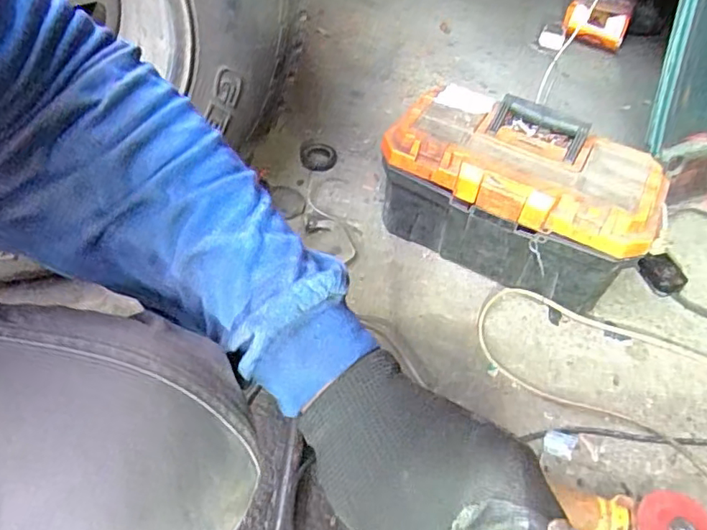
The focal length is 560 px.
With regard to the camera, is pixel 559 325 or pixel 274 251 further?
pixel 559 325

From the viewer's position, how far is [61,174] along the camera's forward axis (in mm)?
289

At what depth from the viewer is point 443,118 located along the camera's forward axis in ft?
2.762

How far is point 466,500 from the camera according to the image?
233 millimetres

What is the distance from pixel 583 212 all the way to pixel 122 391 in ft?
2.157

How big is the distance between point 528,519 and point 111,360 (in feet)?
0.587

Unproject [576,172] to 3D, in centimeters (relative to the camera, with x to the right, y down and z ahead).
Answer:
(30.9, -12.8, 77.3)

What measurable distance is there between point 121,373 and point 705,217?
1128 mm

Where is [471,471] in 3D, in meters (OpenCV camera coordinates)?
(0.050, 0.087, 0.235)

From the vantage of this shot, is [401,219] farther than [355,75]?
No

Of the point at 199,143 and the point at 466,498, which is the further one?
the point at 199,143

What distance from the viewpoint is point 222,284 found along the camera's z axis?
28.6 centimetres

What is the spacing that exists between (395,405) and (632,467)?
0.592 meters

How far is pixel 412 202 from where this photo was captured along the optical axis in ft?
2.783

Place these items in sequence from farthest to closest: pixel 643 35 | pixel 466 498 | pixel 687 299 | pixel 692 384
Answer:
pixel 643 35
pixel 687 299
pixel 692 384
pixel 466 498

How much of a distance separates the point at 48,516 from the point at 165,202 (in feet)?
0.492

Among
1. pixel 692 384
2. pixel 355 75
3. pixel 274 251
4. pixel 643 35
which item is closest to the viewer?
pixel 274 251

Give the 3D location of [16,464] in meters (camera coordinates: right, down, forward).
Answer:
(-0.121, 0.072, 0.200)

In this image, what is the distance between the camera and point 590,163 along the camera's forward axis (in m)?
0.791

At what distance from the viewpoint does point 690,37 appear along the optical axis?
0.857 m

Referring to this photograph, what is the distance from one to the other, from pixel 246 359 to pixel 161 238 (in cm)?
7.8

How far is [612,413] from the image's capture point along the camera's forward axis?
2.424 feet

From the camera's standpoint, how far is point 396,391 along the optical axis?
265 mm
